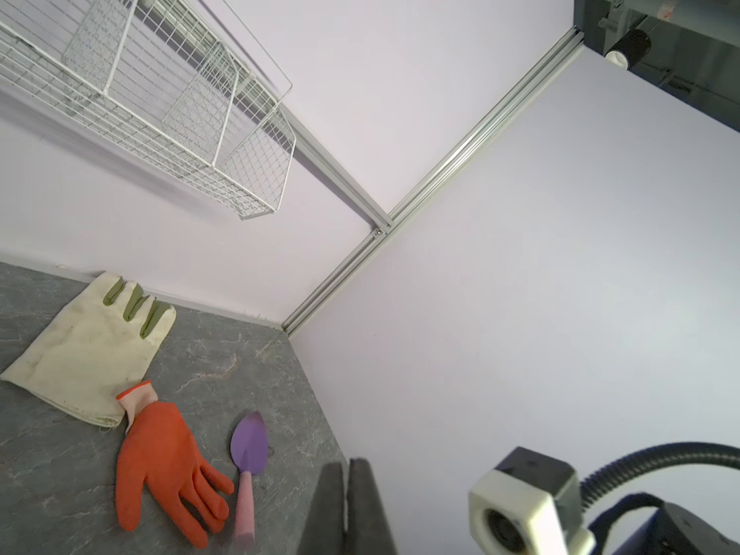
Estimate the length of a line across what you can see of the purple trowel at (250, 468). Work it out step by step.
True size: about 19.4 cm
Edge pixels: (248, 414), (253, 544)
Size in the image = sqrt((253 - 248)^2 + (544 - 414)^2) = 130 px
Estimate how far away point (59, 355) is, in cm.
41.3
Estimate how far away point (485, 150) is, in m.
0.806
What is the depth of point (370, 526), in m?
0.069
